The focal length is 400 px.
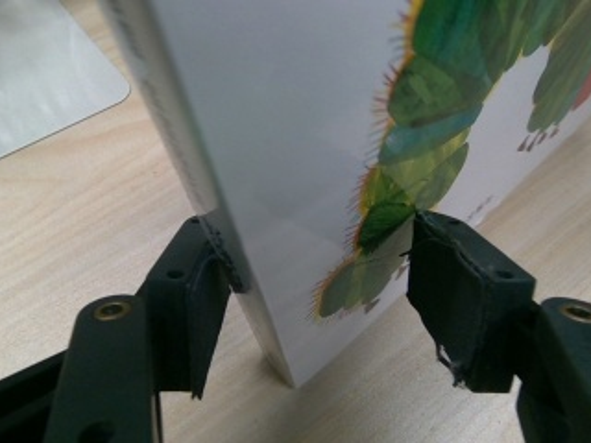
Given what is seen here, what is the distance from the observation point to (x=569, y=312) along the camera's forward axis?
6.8cm

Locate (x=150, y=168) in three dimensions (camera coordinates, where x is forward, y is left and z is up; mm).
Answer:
(163, 59, 22)

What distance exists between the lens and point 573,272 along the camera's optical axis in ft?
0.49

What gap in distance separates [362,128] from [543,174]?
0.466 ft

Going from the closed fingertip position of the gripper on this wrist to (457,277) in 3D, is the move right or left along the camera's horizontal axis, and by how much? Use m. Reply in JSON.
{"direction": "right", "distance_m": 0.025}

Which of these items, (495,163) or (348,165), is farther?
(495,163)

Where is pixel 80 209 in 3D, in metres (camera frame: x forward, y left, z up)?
(0.152, 0.083, 0.005)

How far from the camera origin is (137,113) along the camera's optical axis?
179 millimetres

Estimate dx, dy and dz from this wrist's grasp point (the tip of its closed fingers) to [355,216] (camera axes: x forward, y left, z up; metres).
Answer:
(-0.035, -0.004, 0.008)

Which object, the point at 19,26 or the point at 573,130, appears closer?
the point at 573,130

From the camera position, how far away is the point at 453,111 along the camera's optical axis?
0.274 feet

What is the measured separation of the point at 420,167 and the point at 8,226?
14.8 centimetres

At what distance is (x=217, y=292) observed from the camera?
0.286 feet

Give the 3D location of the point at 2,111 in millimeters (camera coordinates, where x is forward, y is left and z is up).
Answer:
(175, 130, 49)

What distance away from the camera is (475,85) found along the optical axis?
0.08 m

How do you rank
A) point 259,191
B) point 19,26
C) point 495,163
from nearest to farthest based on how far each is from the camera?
point 259,191 < point 495,163 < point 19,26

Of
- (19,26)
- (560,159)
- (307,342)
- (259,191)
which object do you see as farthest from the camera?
(19,26)

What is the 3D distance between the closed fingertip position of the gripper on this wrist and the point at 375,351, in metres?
0.04

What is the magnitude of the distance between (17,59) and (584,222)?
0.27 meters

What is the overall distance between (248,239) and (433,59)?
1.88 inches

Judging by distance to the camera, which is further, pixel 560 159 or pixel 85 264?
pixel 560 159

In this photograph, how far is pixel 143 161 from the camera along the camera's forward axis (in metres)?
0.17

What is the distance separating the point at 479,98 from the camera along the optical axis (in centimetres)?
8.7

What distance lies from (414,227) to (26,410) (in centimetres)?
8.4

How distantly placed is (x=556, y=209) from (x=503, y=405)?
0.08 metres

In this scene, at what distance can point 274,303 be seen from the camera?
3.02 inches

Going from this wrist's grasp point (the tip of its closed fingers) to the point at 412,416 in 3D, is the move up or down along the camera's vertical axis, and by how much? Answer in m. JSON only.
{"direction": "down", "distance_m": 0.052}
